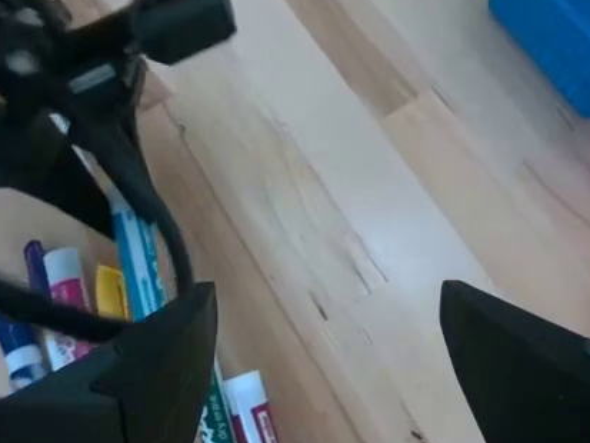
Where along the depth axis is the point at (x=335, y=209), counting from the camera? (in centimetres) Roughly 25.3 centimetres from the viewpoint.
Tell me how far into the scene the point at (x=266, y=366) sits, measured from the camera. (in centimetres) It's about 23.6 centimetres away.
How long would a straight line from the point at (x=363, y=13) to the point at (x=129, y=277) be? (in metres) Just about 0.205 metres.
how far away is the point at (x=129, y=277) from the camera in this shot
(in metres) Its depth is about 0.221 metres.
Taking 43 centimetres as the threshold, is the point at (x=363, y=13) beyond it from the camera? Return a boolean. False
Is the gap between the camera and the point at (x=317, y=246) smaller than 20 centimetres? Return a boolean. False
